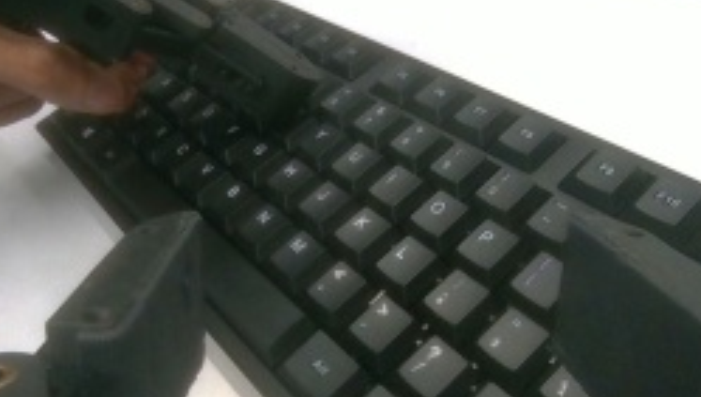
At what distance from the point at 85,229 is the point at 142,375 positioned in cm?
19.8

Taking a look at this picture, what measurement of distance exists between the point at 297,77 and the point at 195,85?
0.224ft

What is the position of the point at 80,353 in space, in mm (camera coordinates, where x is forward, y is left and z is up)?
(64, 29, -17)

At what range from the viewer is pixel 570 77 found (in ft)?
0.817

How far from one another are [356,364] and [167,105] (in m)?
0.153

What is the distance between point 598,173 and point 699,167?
0.159 feet

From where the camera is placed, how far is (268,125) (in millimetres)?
232

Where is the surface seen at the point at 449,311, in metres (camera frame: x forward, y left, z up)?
(0.164, -0.026, -0.030)

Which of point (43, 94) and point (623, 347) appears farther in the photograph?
point (43, 94)

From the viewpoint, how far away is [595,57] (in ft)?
0.831

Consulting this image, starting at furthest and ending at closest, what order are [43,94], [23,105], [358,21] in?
[358,21] > [23,105] > [43,94]

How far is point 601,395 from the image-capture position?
9.0 centimetres

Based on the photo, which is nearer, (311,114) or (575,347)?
(575,347)

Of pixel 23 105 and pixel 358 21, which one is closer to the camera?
pixel 23 105

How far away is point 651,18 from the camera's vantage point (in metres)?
0.262

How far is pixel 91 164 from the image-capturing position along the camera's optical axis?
0.825 ft

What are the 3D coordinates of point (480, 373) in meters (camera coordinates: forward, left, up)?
(0.156, -0.033, -0.044)

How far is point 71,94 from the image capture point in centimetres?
21.4

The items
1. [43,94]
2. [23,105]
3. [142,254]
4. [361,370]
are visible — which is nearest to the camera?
[142,254]

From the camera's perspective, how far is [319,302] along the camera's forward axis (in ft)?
0.575

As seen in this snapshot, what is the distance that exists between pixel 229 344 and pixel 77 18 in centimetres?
11.0

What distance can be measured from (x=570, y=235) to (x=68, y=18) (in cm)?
16.2

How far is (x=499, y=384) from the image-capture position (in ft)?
0.504
